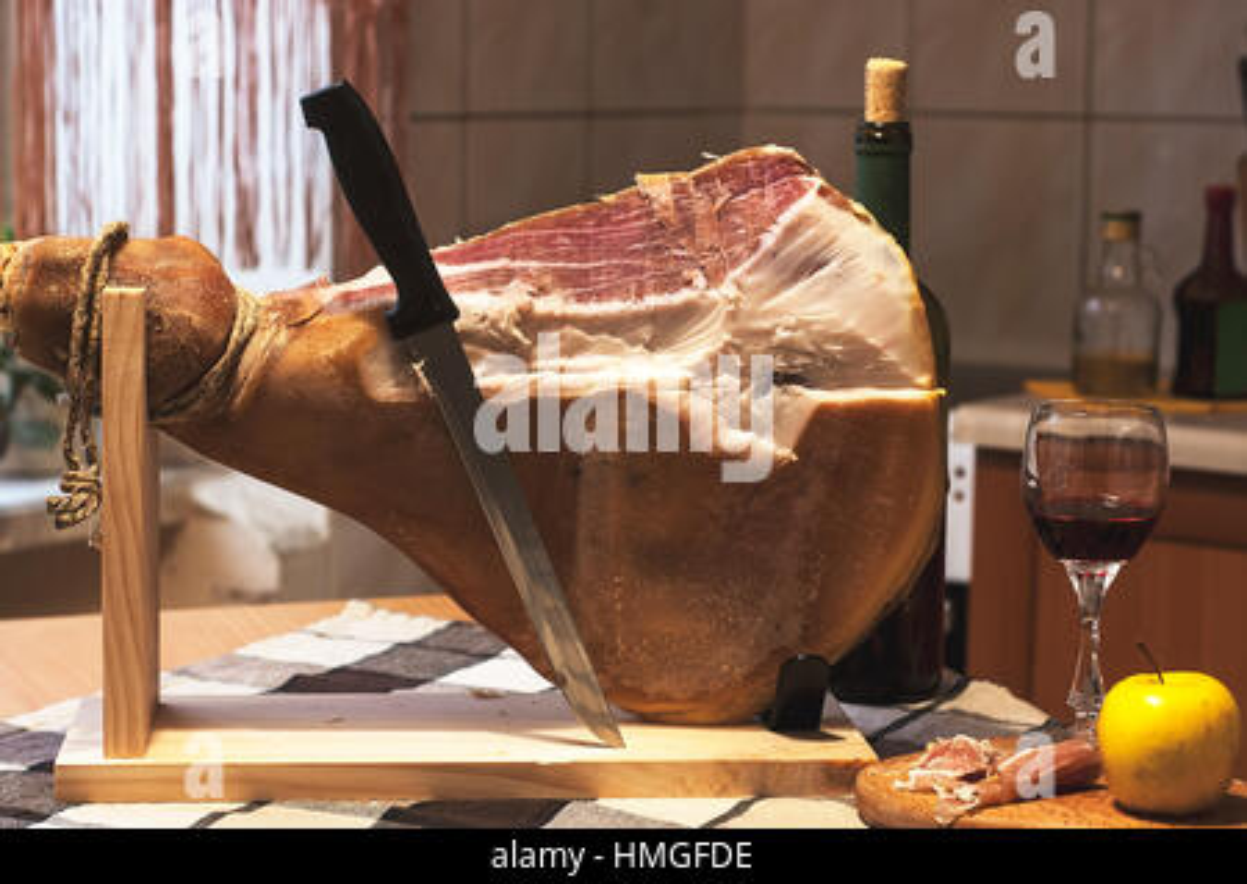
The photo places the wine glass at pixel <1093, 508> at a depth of 1.3 metres.
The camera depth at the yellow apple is 1.2 metres.
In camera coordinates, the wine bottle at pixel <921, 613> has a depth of 1.5 metres.
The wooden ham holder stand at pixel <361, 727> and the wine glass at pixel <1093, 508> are 0.4 metres apart.
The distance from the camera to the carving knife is 1.3 metres.
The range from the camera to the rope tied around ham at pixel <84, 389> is 1.3 metres.
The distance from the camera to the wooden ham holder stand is 1.4 metres.
